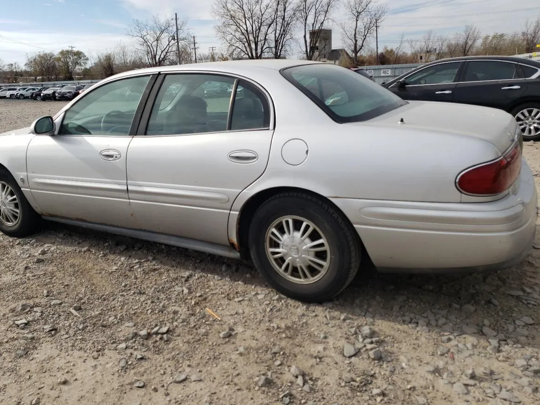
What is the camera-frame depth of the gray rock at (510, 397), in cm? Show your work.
Opposite edges: (496, 394), (520, 402)
Actual size across the view ≈ 11.1 cm
Size in the image = √((520 − 496)² + (402 − 394)²) = 25 px
Focal length ≈ 460 px
Depth = focal length × actual size / size in the image = 460 × 11.1 / 25 = 204.2 cm
